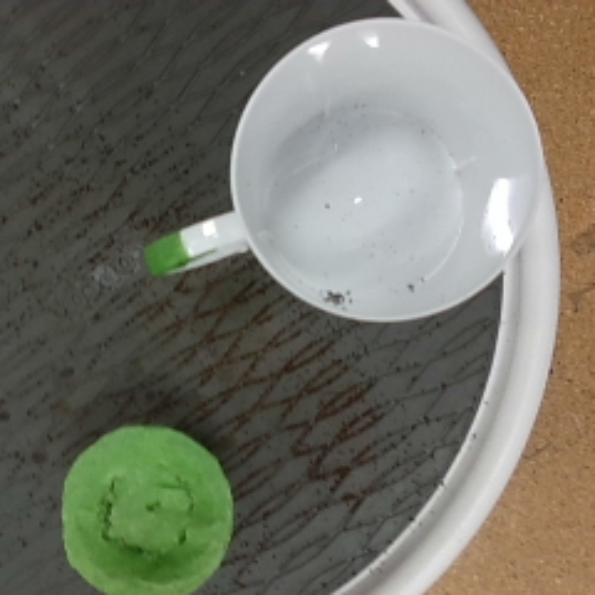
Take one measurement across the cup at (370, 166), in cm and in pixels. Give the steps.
Physical size ~ 7.3 cm
Edges: (236, 136), (533, 203)
Apparent size = sqrt((533 - 236)**2 + (203 - 136)**2) = 304 px
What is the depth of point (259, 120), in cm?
19.8
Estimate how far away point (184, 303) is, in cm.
26.7
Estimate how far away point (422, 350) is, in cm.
25.9
